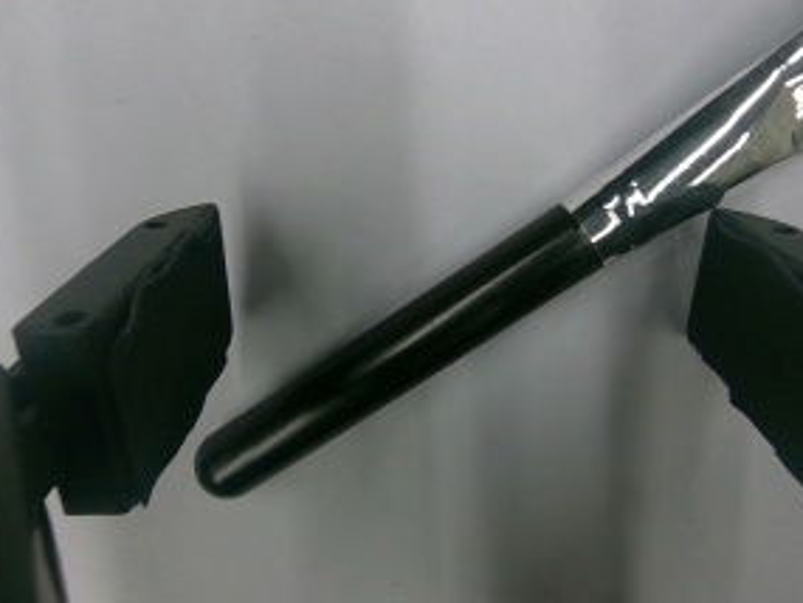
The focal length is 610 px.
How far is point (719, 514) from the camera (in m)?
0.109
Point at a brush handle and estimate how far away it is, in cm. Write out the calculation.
Position in the image: (545, 257)
Endpoints: (201, 476), (582, 234)
Size in the image = √((582 − 201)² + (476 − 234)²) = 451 px
True size ≈ 7.5 cm
Depth = focal length × true size ÷ size in the image = 610 × 7.5 ÷ 451 = 10.1 cm
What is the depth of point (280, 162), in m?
0.102
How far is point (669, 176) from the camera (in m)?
0.092
